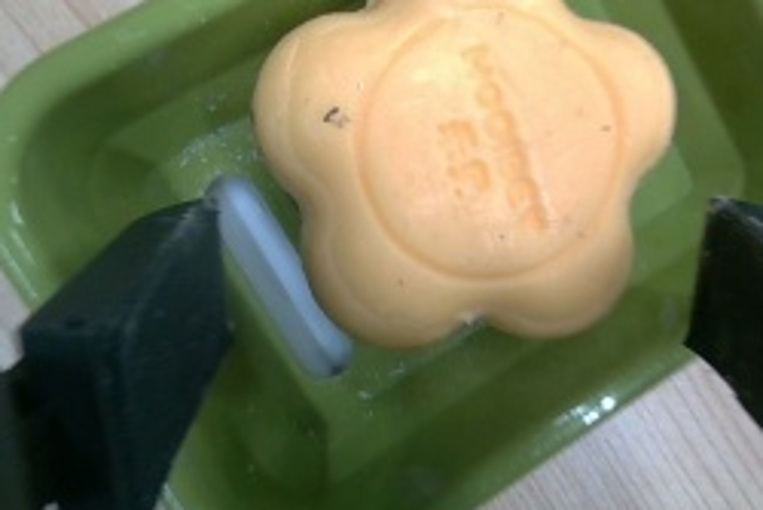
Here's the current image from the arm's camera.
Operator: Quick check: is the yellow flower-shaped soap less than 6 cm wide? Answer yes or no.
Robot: Yes
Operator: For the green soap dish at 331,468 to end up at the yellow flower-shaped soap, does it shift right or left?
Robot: Right
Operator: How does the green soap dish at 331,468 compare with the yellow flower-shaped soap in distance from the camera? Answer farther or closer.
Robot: Farther
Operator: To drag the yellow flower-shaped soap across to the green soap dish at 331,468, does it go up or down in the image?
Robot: Down
